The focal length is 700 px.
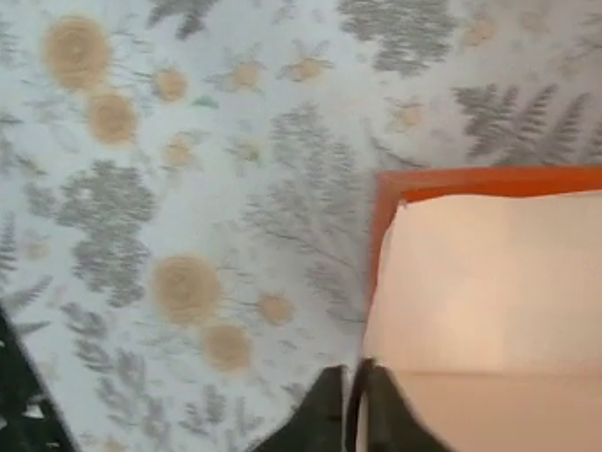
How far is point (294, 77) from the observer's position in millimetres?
395

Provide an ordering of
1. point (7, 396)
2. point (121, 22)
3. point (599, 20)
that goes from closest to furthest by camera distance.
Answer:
point (599, 20), point (121, 22), point (7, 396)

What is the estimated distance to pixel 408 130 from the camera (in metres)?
0.39

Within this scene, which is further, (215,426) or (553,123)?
(215,426)

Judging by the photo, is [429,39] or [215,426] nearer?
[429,39]

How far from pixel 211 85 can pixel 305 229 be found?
0.10m

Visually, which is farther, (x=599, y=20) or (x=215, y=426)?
(x=215, y=426)

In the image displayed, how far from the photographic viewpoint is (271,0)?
0.40 m

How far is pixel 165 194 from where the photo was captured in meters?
0.41

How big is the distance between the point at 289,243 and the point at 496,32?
16.2 cm

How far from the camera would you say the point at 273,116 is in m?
0.40

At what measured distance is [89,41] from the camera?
413 mm

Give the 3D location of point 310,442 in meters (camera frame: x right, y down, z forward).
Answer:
(0.001, 0.031, 0.098)

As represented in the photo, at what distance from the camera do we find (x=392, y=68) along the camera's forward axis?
387mm

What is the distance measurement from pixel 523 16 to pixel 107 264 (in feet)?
0.90

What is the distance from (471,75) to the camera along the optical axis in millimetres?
380

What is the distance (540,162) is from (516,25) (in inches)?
2.90

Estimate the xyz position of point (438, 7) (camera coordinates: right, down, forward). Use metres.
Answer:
(0.074, -0.117, 0.380)

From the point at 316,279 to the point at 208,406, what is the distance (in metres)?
0.10

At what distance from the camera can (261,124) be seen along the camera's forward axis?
0.40 metres

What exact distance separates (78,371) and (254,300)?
11.9 cm

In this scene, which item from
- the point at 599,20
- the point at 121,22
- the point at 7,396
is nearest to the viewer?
the point at 599,20

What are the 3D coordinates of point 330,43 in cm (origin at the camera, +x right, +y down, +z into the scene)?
(1.7, -9.9, 39.1)
